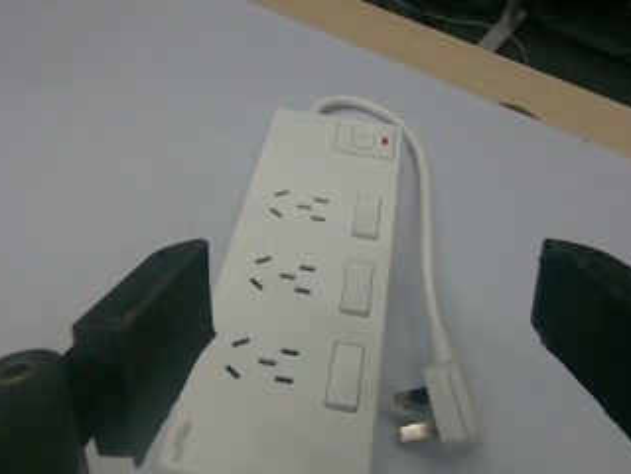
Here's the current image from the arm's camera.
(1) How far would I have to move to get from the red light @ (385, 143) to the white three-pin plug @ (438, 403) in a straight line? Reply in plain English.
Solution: Straight line: 15.6 centimetres.
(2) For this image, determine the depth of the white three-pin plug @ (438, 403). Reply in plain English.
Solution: Roughly 18.1 centimetres from the viewpoint.
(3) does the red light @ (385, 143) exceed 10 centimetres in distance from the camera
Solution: Yes
